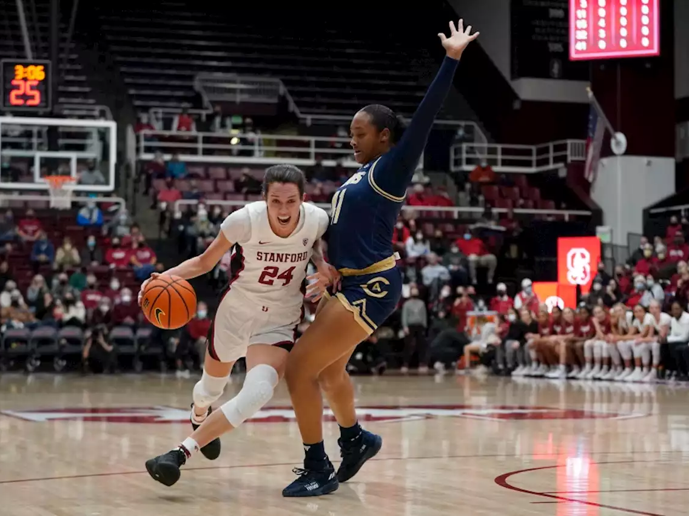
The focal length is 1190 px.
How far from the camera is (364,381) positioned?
687 inches

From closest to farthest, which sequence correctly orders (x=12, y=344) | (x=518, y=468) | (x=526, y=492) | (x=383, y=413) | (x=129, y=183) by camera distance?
(x=526, y=492) < (x=518, y=468) < (x=383, y=413) < (x=12, y=344) < (x=129, y=183)

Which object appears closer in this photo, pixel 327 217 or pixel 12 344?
pixel 327 217

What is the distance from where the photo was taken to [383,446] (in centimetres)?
783

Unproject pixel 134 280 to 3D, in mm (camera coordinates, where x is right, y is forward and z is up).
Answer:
(-3700, 21042, -391)

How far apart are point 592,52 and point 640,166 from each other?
3.64 m

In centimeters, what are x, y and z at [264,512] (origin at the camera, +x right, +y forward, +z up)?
(-34, 507, -108)

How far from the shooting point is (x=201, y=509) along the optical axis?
16.9ft

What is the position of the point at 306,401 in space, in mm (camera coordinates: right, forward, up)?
(-183, 5748, -691)

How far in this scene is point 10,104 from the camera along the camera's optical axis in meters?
19.1

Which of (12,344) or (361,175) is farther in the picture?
(12,344)

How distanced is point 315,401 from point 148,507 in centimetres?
102

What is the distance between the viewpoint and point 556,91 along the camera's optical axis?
31.7m

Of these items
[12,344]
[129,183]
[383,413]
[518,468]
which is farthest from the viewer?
[129,183]

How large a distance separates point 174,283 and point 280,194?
70cm

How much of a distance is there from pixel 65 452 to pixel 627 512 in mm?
3814

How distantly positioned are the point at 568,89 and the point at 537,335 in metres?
14.0

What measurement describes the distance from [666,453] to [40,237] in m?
15.6

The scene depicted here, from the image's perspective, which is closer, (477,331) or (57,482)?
(57,482)

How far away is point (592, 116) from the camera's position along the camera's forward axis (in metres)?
27.3

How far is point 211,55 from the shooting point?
3128cm

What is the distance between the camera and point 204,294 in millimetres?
22396

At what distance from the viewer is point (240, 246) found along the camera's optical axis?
19.5 ft
